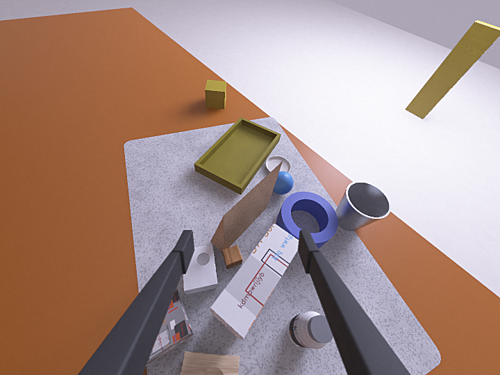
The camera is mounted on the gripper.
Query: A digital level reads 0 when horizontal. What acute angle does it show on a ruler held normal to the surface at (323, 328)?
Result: 90 degrees
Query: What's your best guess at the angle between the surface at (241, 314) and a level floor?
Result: 0 degrees
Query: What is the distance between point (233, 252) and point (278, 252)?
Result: 11 cm
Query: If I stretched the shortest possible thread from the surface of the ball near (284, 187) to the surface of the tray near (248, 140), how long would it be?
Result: 4 cm
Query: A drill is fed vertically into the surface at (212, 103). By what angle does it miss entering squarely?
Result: 90 degrees
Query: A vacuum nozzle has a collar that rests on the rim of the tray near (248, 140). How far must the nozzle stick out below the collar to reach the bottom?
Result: 2 cm
